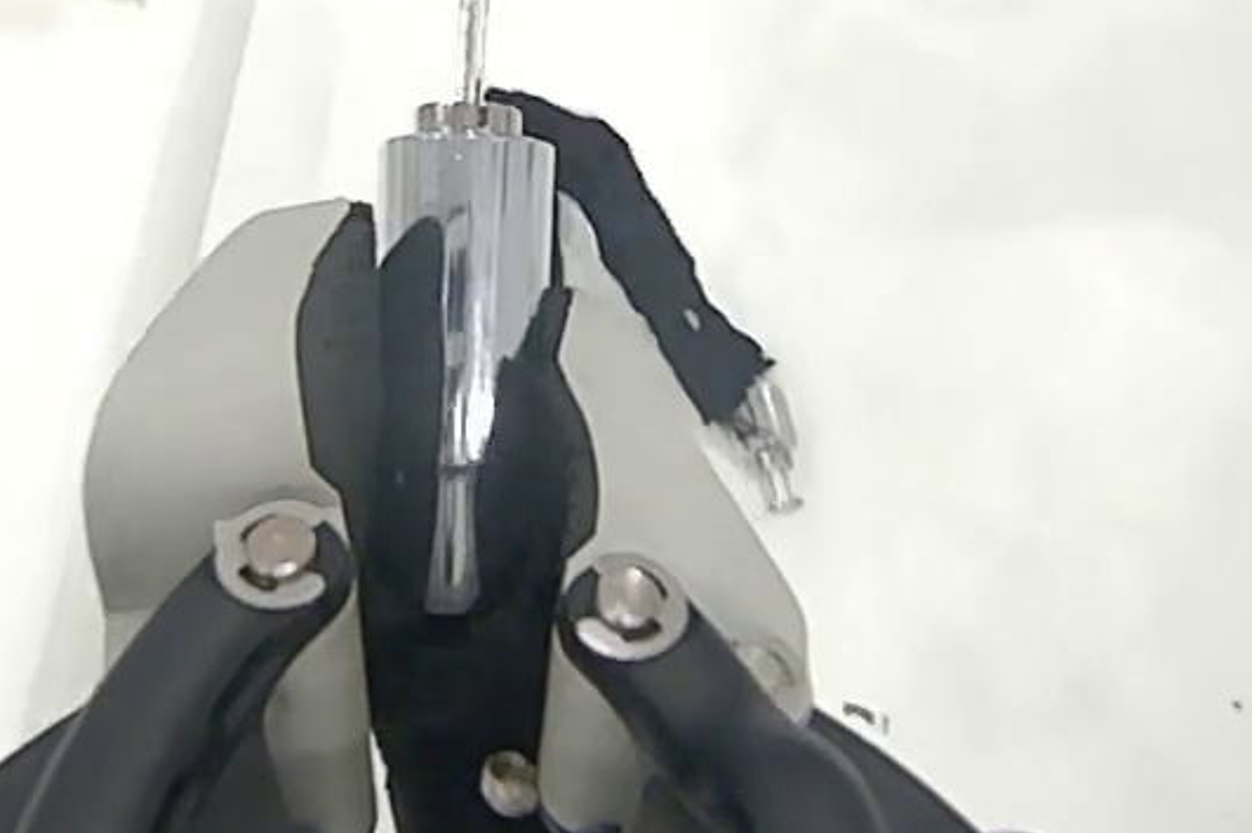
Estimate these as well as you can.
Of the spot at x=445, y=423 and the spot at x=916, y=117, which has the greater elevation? spot at x=445, y=423
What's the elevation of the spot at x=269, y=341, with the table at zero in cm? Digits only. 21.2
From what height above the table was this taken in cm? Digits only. 30.7
